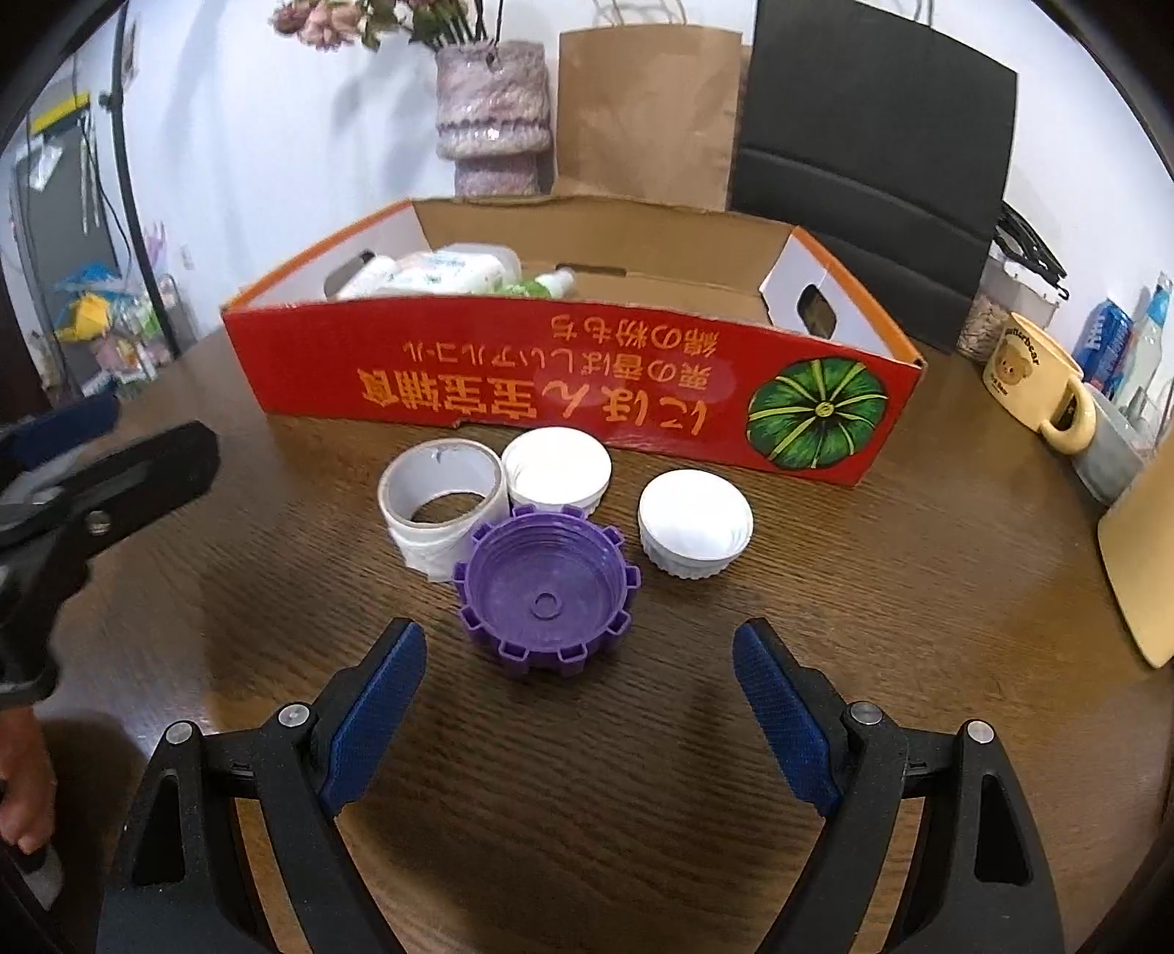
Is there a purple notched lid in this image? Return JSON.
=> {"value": true}
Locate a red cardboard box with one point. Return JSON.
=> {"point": [557, 382]}
